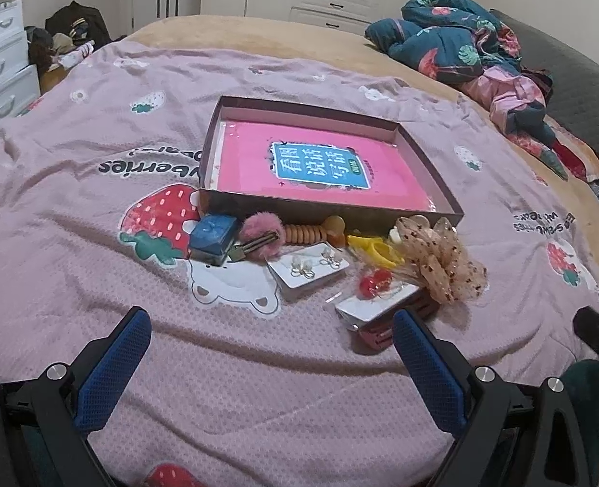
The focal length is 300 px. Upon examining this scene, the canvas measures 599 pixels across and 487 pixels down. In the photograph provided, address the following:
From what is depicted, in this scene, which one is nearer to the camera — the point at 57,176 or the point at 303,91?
the point at 57,176

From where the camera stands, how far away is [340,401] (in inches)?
7.63

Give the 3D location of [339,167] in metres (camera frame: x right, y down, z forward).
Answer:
(0.054, -0.099, 0.381)

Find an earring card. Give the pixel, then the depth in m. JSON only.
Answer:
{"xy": [308, 265], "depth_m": 0.253}

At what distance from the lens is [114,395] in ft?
0.232

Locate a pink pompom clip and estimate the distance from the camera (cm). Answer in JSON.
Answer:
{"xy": [261, 231], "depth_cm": 24.6}

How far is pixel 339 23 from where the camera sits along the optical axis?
7.029ft

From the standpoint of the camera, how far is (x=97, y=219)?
241 millimetres

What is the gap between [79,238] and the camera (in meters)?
0.222

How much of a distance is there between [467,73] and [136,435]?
1405mm

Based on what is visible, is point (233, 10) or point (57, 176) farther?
point (233, 10)

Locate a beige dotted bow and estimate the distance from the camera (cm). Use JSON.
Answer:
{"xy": [438, 260], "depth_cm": 26.1}

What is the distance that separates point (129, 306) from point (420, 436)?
249 millimetres

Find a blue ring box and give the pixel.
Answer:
(213, 235)

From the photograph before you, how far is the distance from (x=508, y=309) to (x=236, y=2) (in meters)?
2.781

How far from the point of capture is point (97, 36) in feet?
4.289

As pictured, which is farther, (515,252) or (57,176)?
(515,252)

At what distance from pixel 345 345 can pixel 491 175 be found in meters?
0.473

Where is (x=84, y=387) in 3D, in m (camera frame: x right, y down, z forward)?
(-0.056, 0.040, 0.057)

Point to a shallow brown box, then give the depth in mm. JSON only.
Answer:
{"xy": [445, 192], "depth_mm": 358}

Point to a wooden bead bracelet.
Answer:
(304,233)

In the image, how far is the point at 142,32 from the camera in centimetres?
83.8

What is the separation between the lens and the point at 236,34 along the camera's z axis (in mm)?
909
